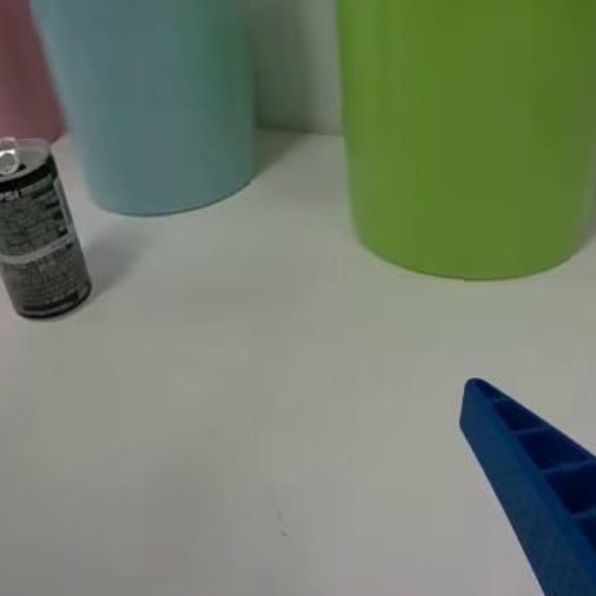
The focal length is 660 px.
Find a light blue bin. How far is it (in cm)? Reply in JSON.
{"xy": [147, 45], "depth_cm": 44.2}
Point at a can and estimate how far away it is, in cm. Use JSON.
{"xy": [22, 206], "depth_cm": 37.3}
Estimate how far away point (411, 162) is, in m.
0.365
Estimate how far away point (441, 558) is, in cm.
24.9
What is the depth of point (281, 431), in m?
0.313
